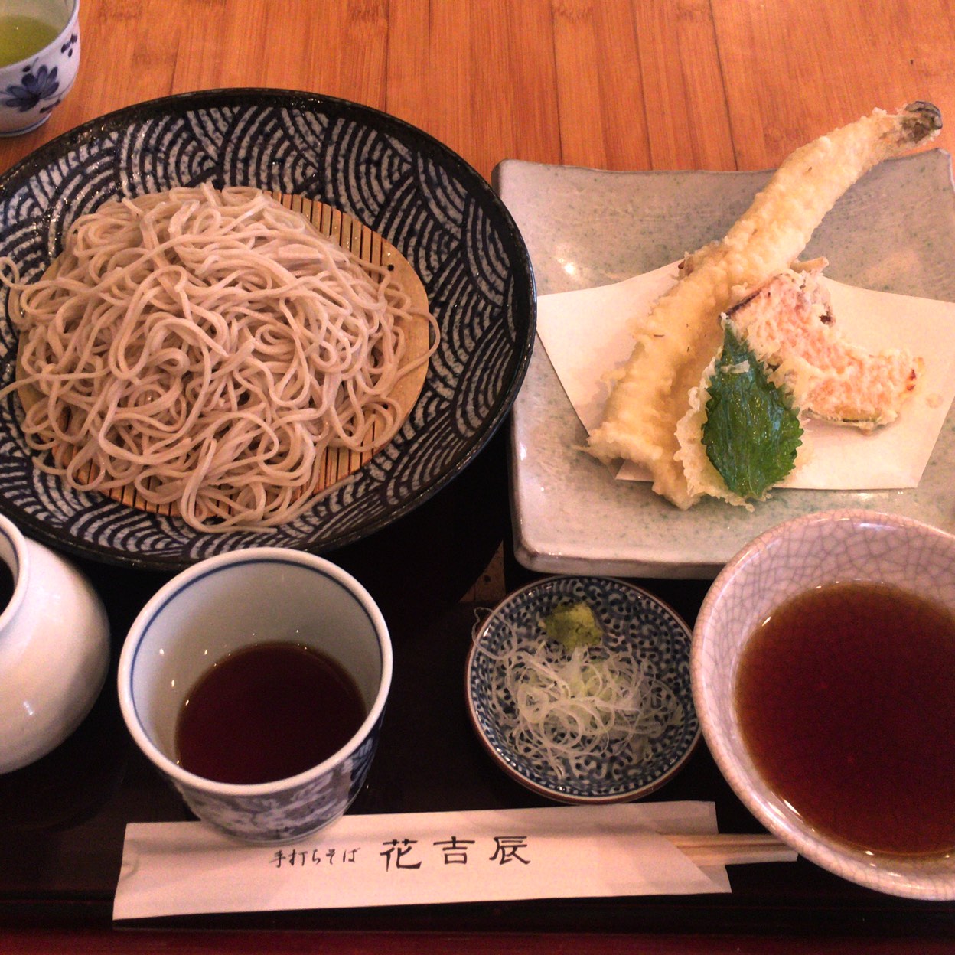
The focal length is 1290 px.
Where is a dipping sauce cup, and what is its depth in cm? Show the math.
Position in the image: (242, 624)
Edges: (242, 550), (273, 839)
Apparent size = sqrt((273 - 242)^2 + (839 - 550)^2) = 291 px
True size ≈ 8.6 cm
Depth = focal length * true size / apparent size = 1290 * 8.6 / 291 = 38.1 cm
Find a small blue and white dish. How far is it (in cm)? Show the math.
Position in the image: (618, 637)
Edges: (503, 601), (671, 777)
Apparent size = sqrt((671 - 503)^2 + (777 - 601)^2) = 243 px
True size ≈ 8.0 cm
Depth = focal length * true size / apparent size = 1290 * 8.0 / 243 = 42.5 cm
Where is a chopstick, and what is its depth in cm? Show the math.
Position in the image: (732, 848)
Edges: (663, 836), (797, 853)
Apparent size = sqrt((797 - 663)^2 + (853 - 836)^2) = 135 px
True size ≈ 4.1 cm
Depth = focal length * true size / apparent size = 1290 * 4.1 / 135 = 39.2 cm
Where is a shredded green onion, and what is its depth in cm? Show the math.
Position in the image: (578, 704)
Edges: (492, 682), (679, 721)
Apparent size = sqrt((679 - 492)^2 + (721 - 682)^2) = 191 px
True size ≈ 6.2 cm
Depth = focal length * true size / apparent size = 1290 * 6.2 / 191 = 41.9 cm
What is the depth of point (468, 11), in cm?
65.2
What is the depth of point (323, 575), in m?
0.381
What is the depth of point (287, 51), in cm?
62.2
